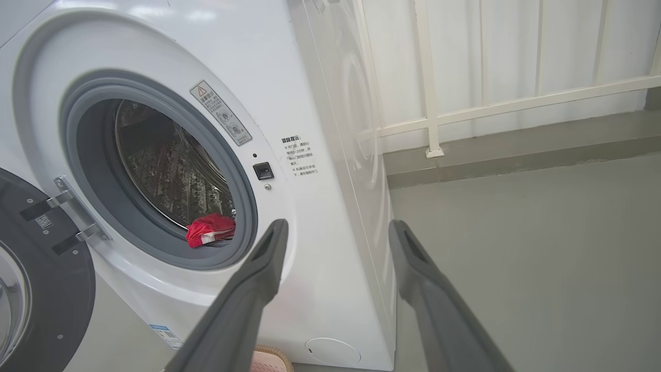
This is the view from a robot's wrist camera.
### Estimate, in the real 3D scene, the distance from pixel (454, 264) to the white railing seen at (466, 114). (in m)
0.593 m

### How far does pixel (454, 264) lie from the point of view of this shot? (in m)
0.671 m

### The white railing seen at (466, 114) is how far from the camera? (in m)
0.959 m

